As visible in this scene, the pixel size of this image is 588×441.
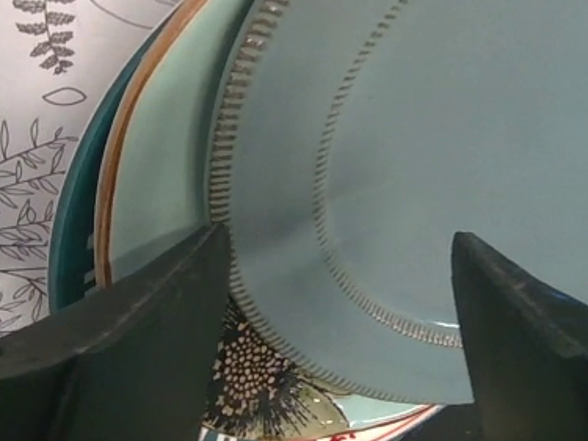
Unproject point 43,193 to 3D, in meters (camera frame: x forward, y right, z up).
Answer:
(0.162, -0.064, 0.007)

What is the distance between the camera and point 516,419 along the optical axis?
91mm

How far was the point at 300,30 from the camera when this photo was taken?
0.123m

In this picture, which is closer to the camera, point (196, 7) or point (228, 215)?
point (196, 7)

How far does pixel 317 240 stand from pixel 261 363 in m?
0.049

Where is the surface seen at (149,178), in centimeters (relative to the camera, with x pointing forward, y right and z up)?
(13.7, -3.1, 0.9)

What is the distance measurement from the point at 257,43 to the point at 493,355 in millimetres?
74

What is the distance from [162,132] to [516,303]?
79 millimetres

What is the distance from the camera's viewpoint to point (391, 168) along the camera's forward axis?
0.529ft

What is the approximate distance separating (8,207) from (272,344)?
80 millimetres

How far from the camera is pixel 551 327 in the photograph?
0.084 meters

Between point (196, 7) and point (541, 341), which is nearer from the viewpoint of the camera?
point (541, 341)

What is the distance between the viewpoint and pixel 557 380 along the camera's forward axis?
7.3cm

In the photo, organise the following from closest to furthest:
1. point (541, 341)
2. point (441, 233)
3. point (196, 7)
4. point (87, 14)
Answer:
1. point (541, 341)
2. point (196, 7)
3. point (87, 14)
4. point (441, 233)

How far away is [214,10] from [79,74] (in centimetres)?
4.8

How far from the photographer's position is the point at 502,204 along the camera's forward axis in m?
0.184

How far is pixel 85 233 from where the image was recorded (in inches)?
5.62

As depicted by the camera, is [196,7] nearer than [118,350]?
No

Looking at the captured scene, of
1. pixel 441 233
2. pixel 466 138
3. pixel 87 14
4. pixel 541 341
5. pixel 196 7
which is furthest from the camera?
pixel 441 233

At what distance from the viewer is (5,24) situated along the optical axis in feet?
0.451

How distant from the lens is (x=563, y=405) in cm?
7.1

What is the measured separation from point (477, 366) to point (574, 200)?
3.85 inches

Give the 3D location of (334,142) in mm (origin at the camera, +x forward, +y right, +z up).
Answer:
(148, 10, 19)
